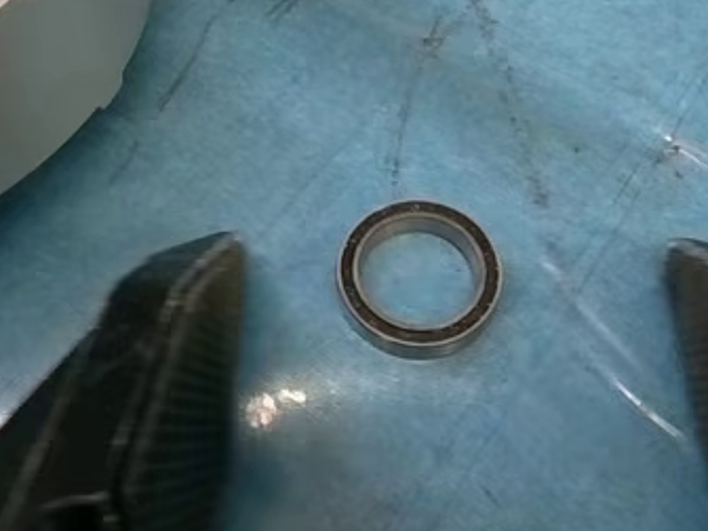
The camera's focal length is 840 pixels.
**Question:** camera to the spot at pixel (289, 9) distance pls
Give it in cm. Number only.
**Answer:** 13.0

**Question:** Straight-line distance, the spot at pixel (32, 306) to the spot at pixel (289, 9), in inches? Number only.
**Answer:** 2.4

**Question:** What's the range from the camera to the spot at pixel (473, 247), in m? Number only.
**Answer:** 0.105

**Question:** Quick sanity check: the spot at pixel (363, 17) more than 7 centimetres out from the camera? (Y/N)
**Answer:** Y

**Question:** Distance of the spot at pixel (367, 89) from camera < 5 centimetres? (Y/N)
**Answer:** N

